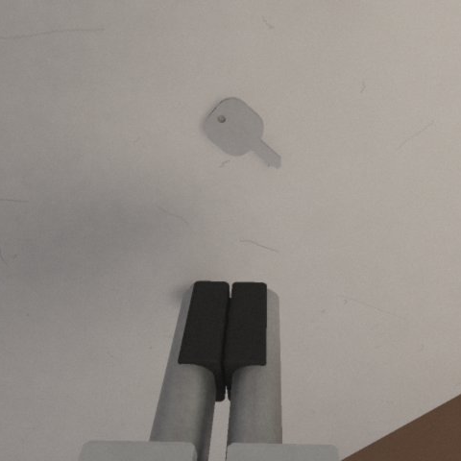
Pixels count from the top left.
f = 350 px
The arm's lateral step to align the jaws with the surface at (70, 2) is 7.0 cm to the left.
The fingertips would draw even with the key after a forward move of 9.1 cm.
The surface at (70, 2) lies at roughly 14.2 cm from the camera.
